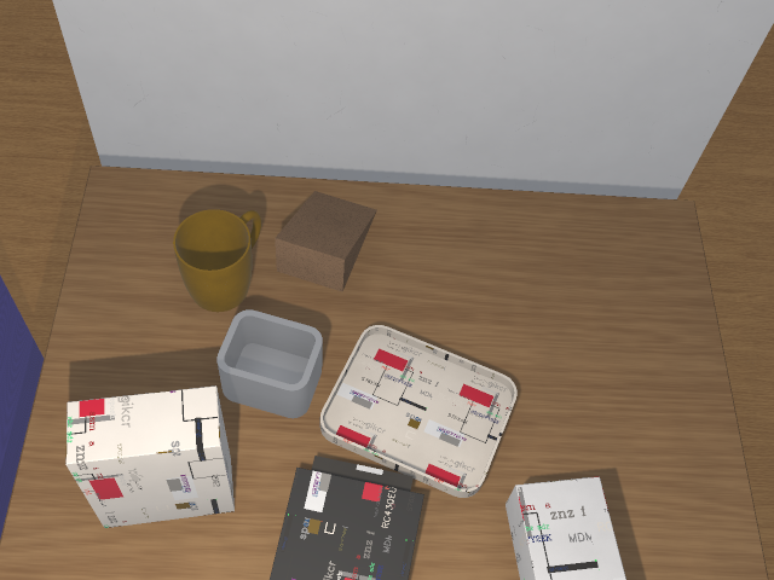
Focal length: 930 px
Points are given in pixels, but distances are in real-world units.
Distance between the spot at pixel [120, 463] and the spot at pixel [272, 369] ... 0.246 m
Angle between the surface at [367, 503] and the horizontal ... 11 deg
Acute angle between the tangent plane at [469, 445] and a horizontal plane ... 0 deg
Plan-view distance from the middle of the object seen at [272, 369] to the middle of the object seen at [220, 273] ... 0.129 m
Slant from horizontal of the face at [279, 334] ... 90 deg
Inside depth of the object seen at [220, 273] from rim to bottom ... 0.089 m
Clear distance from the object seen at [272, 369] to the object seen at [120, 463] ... 0.059 m
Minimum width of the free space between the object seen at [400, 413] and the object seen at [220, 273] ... 0.134 m
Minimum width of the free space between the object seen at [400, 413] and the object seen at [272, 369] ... 0.017 m
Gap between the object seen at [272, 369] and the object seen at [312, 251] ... 0.088 m
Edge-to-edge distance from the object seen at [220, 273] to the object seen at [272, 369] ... 0.037 m
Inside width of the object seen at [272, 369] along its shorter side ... 0.061 m
